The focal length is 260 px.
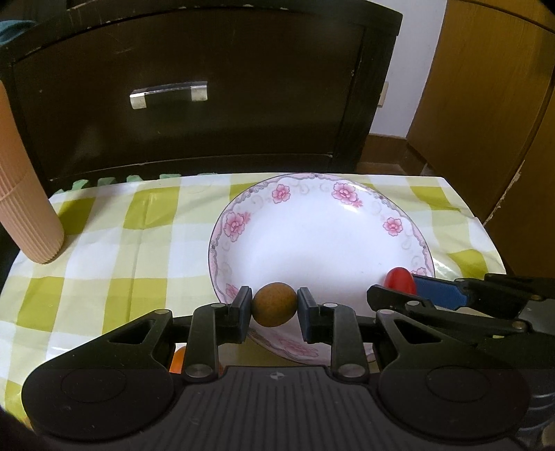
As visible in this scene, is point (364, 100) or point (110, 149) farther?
point (364, 100)

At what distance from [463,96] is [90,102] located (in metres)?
0.858

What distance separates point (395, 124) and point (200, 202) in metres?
0.810

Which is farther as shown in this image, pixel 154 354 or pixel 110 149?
pixel 110 149

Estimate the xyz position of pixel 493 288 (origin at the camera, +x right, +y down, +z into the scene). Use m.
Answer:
(0.138, 0.035, 0.120)

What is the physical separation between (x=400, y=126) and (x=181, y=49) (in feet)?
2.683

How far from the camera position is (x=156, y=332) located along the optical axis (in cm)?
7.7

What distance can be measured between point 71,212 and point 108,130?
0.369ft

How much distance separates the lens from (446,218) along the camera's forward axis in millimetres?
260

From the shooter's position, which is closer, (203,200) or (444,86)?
(203,200)

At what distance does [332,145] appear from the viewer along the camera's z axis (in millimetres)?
357

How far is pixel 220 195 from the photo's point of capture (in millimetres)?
267

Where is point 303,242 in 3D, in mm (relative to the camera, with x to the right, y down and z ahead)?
(24, 8, 232)

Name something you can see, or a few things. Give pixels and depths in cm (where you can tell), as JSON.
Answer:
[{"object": "flowered plate", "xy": [319, 239], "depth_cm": 23.5}, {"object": "small brown fruit", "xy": [274, 304], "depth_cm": 13.6}, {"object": "ribbed pink cylinder", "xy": [24, 194]}, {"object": "checked tablecloth", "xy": [114, 250], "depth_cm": 21.2}, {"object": "orange fruit", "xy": [178, 359]}]

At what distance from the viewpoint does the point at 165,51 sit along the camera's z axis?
0.211m

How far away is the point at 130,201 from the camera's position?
0.828 ft

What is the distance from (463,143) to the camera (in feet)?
1.892

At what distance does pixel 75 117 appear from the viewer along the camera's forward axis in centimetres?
22.9
